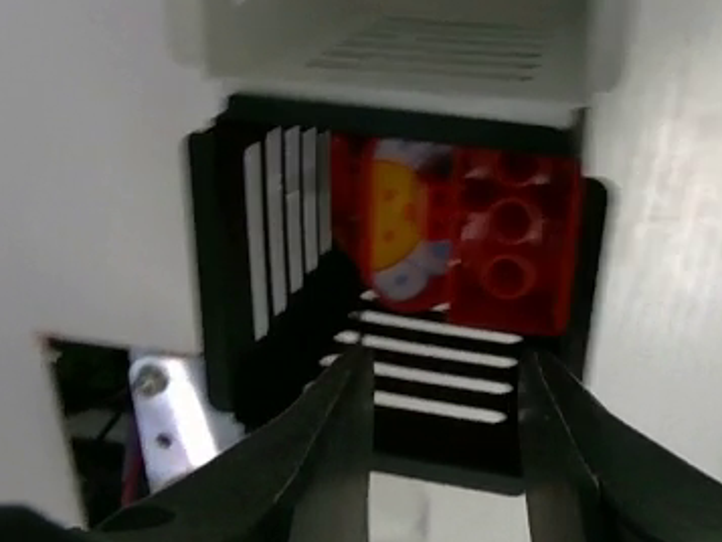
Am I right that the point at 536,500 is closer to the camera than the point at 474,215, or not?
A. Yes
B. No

A

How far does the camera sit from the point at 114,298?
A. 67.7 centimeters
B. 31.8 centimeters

B

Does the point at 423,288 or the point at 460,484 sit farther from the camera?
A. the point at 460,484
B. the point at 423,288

B

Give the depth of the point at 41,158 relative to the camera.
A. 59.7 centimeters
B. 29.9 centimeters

B

